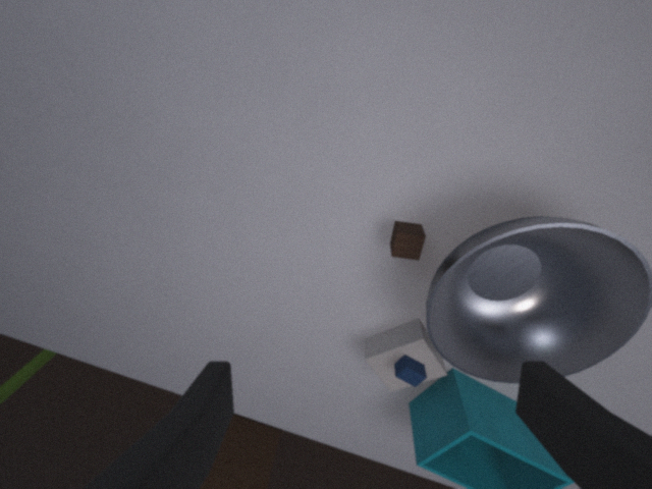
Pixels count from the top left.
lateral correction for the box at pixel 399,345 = Right
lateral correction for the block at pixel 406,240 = Right
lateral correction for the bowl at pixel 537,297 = Right
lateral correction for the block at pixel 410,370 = Right
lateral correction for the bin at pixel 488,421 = Right
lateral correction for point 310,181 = Left
